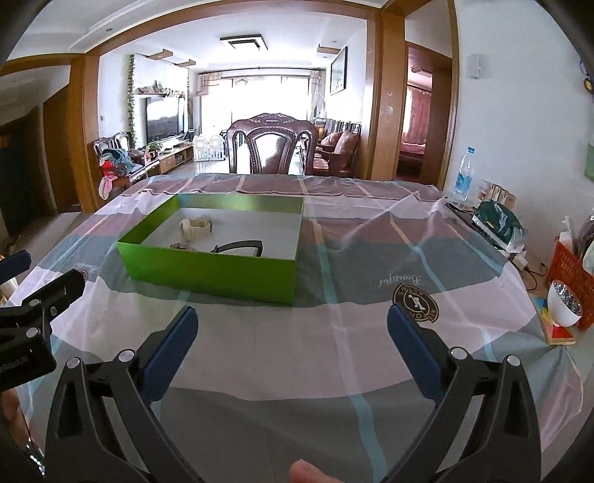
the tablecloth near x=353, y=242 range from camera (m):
0.43
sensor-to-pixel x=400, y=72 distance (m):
1.61
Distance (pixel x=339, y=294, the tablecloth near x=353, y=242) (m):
0.15
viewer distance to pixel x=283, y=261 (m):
0.26
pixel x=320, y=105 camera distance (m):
4.92
